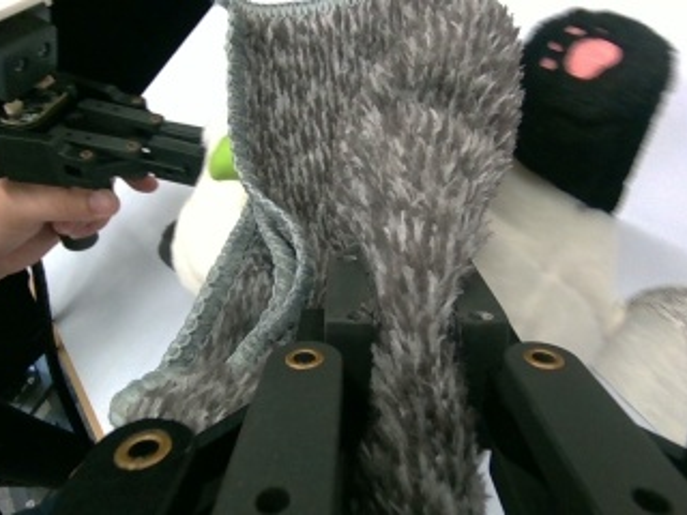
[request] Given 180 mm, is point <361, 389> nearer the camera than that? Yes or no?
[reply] Yes.
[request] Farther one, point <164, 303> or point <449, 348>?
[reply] Point <164, 303> is more distant.
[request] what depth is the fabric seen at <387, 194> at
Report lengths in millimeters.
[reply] The depth is 91 mm.
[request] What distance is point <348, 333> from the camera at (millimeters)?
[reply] Maybe 77 mm.
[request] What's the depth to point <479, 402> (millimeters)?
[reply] It's 77 mm away.
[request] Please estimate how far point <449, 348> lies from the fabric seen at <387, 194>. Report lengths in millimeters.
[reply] Somewhere around 32 mm.
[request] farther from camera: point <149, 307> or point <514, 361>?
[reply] Point <149, 307>.
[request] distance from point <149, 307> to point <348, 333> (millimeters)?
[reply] 326 mm or so.
